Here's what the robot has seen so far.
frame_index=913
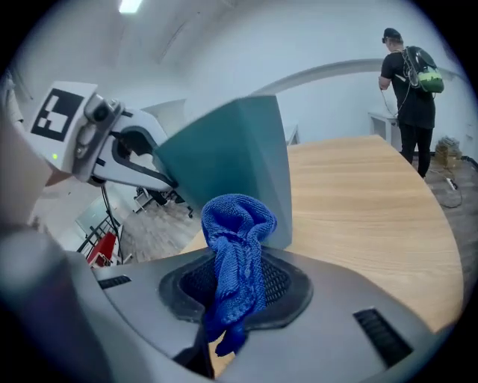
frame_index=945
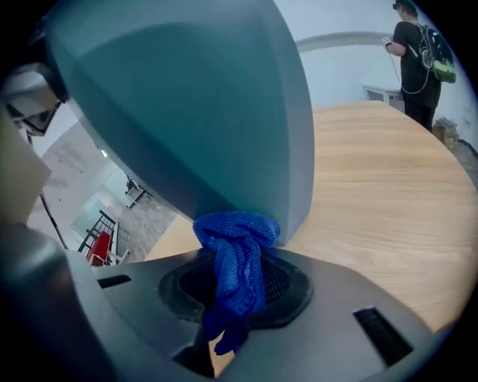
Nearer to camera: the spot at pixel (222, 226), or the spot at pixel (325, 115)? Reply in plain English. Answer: That's the spot at pixel (222, 226).
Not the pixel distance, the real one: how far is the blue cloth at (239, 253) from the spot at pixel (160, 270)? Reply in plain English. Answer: Close to 0.059 m.
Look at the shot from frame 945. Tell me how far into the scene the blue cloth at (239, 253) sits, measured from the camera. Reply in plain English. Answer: About 0.079 m from the camera.
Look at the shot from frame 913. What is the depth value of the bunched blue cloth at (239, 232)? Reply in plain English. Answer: 0.092 m, roughly.
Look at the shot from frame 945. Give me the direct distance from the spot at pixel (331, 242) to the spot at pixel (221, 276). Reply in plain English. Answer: I get 0.145 m.
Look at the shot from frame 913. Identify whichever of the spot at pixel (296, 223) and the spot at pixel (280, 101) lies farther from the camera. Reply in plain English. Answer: The spot at pixel (280, 101).
